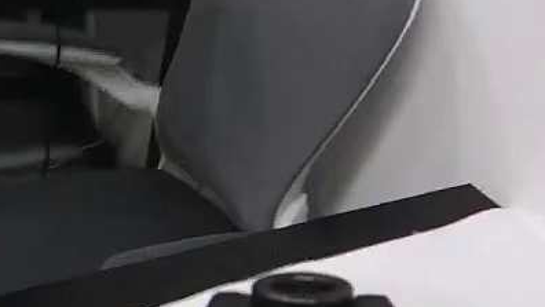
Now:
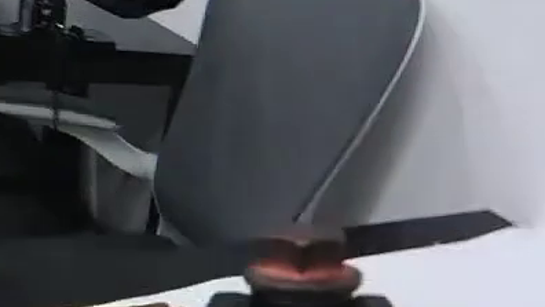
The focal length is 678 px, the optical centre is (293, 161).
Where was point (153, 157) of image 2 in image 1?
[154, 94]
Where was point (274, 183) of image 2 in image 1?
[271, 139]
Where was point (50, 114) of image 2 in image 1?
[52, 54]
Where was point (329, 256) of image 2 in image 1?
moved
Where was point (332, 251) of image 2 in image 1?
moved
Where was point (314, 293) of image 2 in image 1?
moved
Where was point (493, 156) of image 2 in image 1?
[480, 130]
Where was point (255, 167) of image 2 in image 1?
[253, 119]
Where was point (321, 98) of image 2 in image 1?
[318, 61]
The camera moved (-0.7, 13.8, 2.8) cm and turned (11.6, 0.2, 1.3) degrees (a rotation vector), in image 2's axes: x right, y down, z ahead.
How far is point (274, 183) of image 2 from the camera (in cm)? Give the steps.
In image 1: (271, 139)
Lens distortion: small
With the camera's turn undone = (271, 139) rotated by (-11.6, -0.2, -1.3) degrees = (269, 278)
Parallax in y = 278 - 183 = 95 px
Pixels from centre = 278 - 161 = 117 px
Depth = (focal length * move down - pixels from centre * move ahead) / parallax = (678 * 13.8 - 117 * 2.8) / 95 = (9356.4 - 327.6) / 95 = 9028.8 / 95 = 95.0 cm
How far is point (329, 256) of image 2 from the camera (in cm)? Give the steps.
In image 1: it moved, so can't triangulate
Depth by eye ~ 11.1 cm
